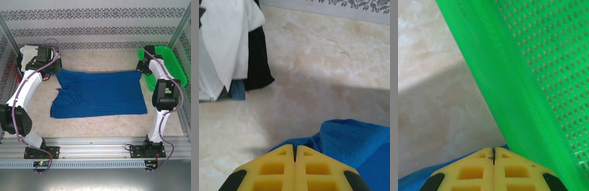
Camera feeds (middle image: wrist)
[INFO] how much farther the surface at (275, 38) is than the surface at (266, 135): 67 mm
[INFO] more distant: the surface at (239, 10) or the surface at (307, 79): the surface at (307, 79)
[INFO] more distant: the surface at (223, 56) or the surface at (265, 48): the surface at (265, 48)
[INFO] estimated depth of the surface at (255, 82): 308 mm
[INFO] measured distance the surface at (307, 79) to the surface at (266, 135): 154 mm
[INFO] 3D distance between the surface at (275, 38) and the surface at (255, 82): 136 mm
